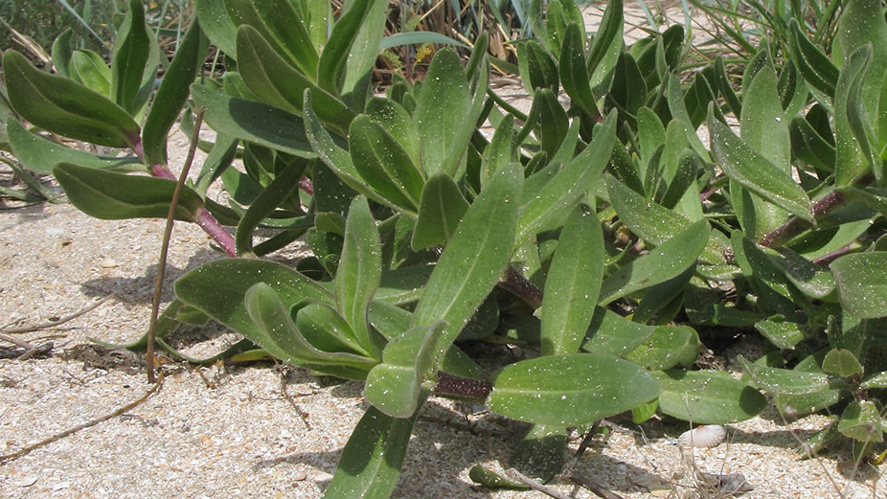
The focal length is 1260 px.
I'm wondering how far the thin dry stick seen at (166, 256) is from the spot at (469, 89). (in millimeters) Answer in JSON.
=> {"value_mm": 127}
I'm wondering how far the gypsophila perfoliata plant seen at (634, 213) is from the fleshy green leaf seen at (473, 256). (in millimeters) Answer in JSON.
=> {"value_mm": 71}
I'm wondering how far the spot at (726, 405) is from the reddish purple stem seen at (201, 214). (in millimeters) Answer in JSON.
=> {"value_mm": 204}
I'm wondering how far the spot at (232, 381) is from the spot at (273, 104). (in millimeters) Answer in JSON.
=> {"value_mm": 101}
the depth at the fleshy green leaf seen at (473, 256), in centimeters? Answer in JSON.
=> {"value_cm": 36.7}
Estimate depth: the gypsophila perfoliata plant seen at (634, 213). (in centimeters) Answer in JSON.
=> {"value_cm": 41.8}
